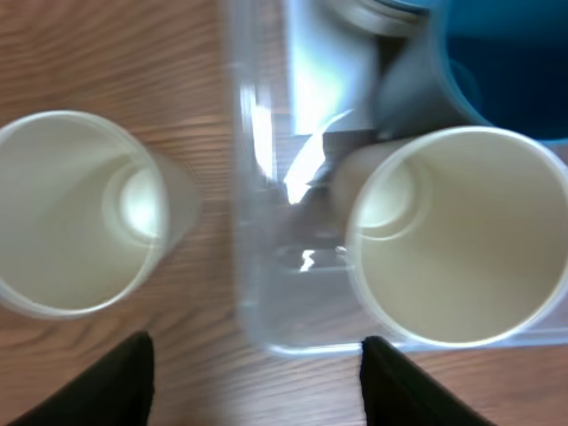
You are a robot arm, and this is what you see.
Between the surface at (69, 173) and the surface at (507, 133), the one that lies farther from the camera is the surface at (69, 173).
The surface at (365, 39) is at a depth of 32 cm.
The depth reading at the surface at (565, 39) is 20 cm.
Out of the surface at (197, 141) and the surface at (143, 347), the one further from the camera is the surface at (197, 141).
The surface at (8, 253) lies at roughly 18 cm from the camera.
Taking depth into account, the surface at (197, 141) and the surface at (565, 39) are 25 cm apart.
